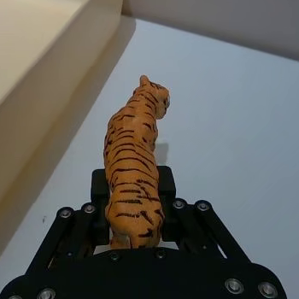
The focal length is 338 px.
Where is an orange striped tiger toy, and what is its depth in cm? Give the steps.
Location: (133, 160)
Endpoints: (104, 161), (156, 163)
Size in the image = √((156 − 104)² + (163 − 161)²) = 52 px
Physical size ≈ 2.5 cm
Depth = focal length × physical size ÷ size in the image = 338 × 2.5 ÷ 52 = 16.2 cm
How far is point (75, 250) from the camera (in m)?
0.129
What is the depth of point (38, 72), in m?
0.176
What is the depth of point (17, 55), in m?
0.293
